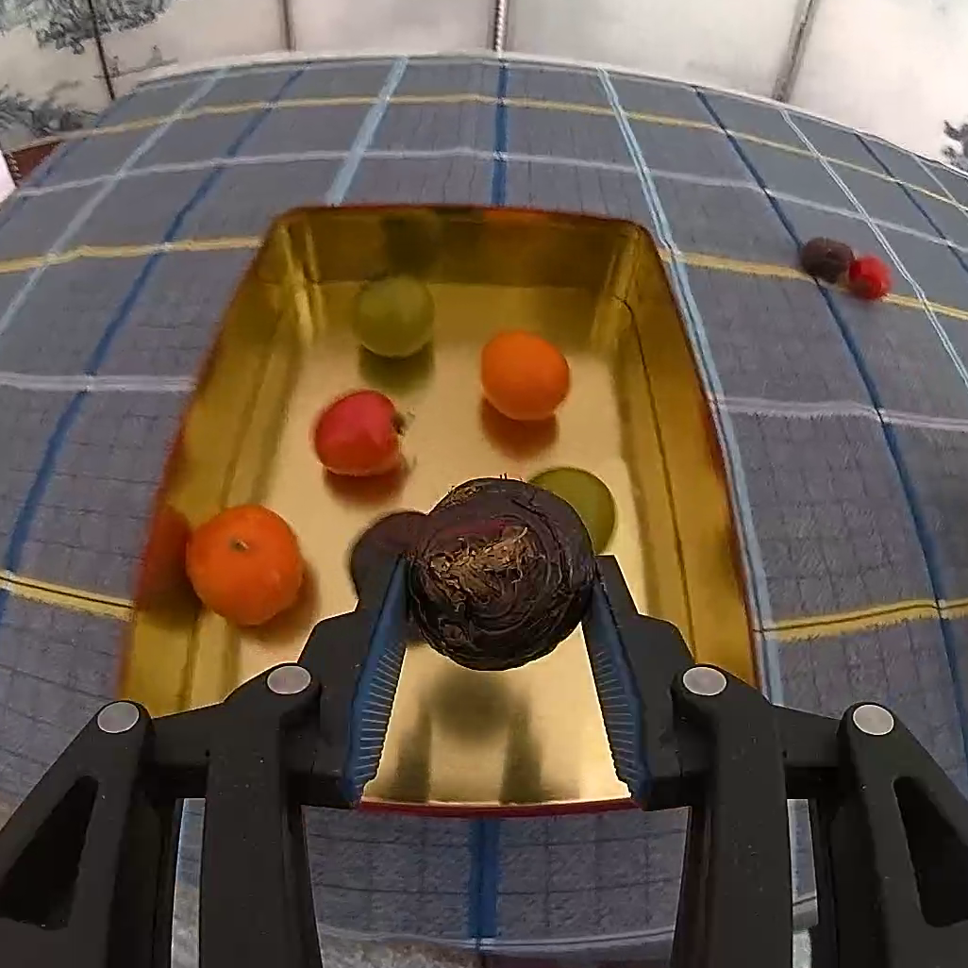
To separate the dark brown wrinkled fruit at column 503, row 561 from the red fruit at column 357, row 438 by inserting the gripper between them, on which side of the dark brown wrinkled fruit at column 503, row 561 does it enter in the image, left or right?
[A] left
[B] right

[A] left

Which object has less sideways clearance from the picture's left border, the dark brown wrinkled fruit at column 503, row 561 or the red fruit at column 357, row 438?
[A] the red fruit
[B] the dark brown wrinkled fruit

[A] the red fruit

